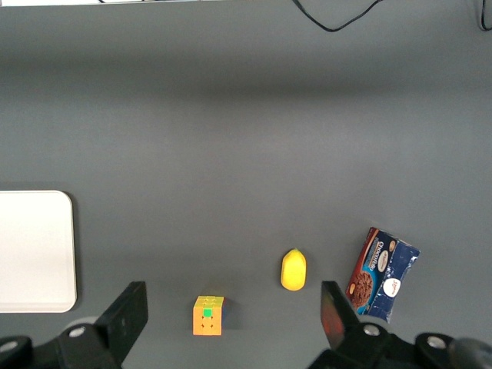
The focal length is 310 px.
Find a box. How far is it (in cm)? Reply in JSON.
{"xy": [387, 257], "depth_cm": 53.4}
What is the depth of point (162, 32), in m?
0.59
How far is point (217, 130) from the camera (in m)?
0.59
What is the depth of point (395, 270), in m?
0.52
